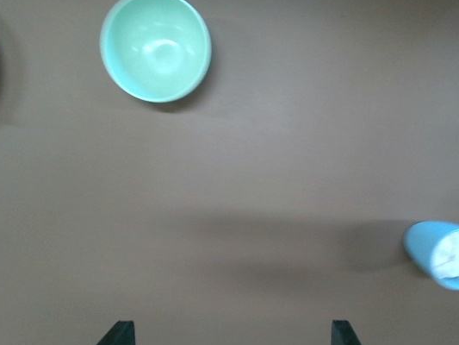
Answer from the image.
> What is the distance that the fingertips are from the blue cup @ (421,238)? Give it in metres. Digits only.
0.375
